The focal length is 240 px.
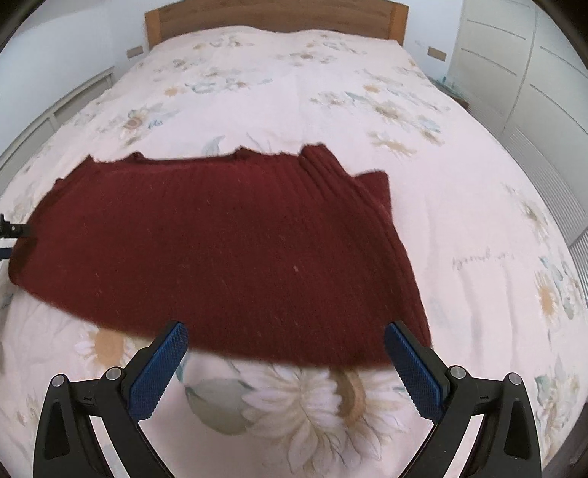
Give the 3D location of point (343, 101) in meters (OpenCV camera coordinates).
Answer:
(0.107, -0.298, 0.440)

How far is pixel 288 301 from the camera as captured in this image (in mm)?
172

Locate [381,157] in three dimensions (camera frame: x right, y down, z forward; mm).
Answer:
(127, -120, 311)

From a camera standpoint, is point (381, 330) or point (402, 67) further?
point (402, 67)

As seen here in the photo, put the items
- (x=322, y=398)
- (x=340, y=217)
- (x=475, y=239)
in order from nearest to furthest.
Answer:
(x=322, y=398) → (x=340, y=217) → (x=475, y=239)

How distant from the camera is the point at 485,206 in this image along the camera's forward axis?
0.895 ft

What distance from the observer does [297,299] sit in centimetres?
17.3

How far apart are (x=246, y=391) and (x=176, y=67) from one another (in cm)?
115.7

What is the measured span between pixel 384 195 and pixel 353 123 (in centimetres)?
21.5

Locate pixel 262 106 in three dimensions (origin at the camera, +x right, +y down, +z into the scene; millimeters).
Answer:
(-60, -260, 407)

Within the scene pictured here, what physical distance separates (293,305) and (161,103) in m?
0.60

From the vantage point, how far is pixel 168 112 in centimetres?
41.7

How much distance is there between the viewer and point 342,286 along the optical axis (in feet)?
0.59

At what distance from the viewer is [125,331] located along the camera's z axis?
0.16 metres

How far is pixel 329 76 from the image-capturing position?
0.59 meters

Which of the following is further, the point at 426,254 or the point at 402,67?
the point at 402,67

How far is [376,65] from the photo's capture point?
0.79 m

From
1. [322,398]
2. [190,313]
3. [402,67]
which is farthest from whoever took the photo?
[402,67]

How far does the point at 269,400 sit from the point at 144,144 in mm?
423

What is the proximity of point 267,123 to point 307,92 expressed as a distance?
0.644 ft

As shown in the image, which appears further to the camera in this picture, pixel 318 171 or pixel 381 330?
pixel 318 171

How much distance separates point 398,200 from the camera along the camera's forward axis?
0.857 feet

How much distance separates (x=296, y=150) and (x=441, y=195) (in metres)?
0.21
